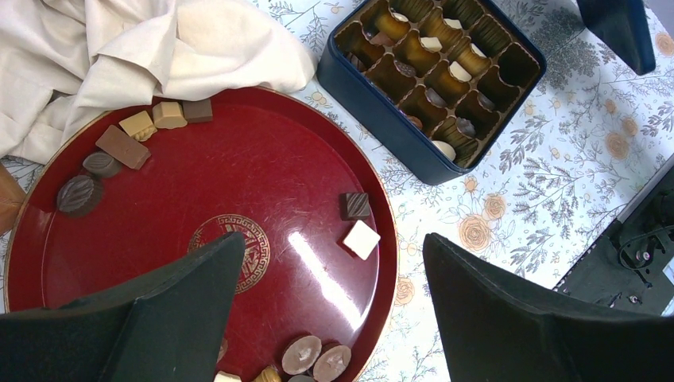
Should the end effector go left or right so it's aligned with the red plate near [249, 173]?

Left.

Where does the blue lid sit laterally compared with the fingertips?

Right 12.0 inches.

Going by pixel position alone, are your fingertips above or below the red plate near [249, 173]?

Below.

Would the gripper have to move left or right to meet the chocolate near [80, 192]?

Left.

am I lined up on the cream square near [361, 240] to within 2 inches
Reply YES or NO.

NO.

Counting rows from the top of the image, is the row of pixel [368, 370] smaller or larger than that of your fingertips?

Larger.

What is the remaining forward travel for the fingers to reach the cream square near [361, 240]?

3.5 inches.

